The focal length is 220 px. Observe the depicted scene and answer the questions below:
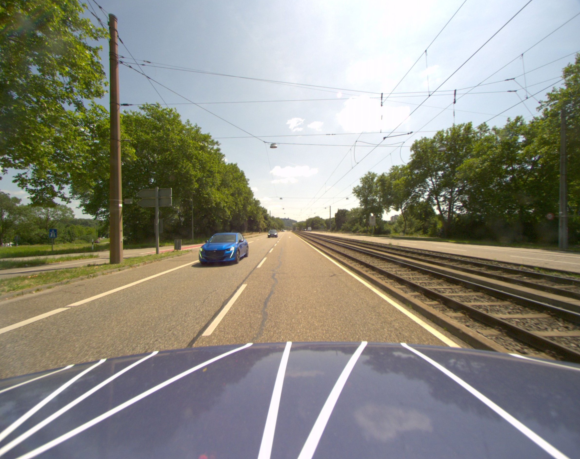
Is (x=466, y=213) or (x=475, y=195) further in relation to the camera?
(x=466, y=213)

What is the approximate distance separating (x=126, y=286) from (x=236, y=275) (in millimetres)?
3469

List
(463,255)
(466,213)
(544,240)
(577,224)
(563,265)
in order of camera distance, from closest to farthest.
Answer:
(563,265) → (463,255) → (577,224) → (544,240) → (466,213)

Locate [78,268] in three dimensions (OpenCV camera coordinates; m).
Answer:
(-9.64, 1.79, 10.09)

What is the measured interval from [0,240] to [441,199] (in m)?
118

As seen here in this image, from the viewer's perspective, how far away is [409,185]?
38.8 meters

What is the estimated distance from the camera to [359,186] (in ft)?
205

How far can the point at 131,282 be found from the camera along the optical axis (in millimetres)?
7622

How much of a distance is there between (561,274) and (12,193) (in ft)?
344

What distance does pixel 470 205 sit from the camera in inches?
1308

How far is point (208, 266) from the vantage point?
34.5 ft

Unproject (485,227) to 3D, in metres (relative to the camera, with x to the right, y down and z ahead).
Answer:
(28.54, -0.28, 32.68)

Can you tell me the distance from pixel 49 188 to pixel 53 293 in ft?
29.8

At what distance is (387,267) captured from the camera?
1017 centimetres

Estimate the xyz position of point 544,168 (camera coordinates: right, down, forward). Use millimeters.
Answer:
(26561, -6316, 23347)

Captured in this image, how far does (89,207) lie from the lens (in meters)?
24.8

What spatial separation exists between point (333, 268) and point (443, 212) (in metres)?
36.3

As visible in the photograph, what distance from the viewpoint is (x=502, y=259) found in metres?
11.8

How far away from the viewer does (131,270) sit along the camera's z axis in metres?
9.85

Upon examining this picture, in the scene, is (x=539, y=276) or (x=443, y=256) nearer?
(x=539, y=276)

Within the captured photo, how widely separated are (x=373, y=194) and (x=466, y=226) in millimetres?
25279

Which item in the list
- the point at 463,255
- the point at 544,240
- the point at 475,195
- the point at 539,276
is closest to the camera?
the point at 539,276

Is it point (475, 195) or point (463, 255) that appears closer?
point (463, 255)
